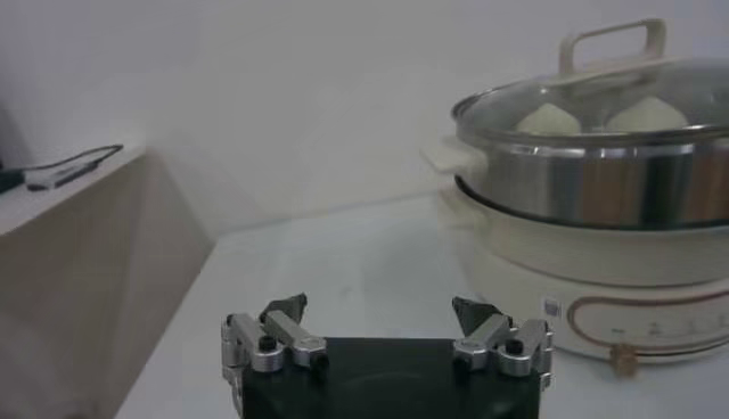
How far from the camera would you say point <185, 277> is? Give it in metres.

Roughly 0.802 metres.

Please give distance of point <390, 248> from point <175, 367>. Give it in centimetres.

Roughly 32.7 centimetres.

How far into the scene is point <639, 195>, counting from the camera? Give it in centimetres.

Roughly 25.9 centimetres.

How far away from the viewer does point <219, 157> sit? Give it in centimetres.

Roughly 70.0 centimetres.

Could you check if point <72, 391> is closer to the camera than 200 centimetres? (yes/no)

Yes.

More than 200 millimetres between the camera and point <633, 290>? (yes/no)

Yes.

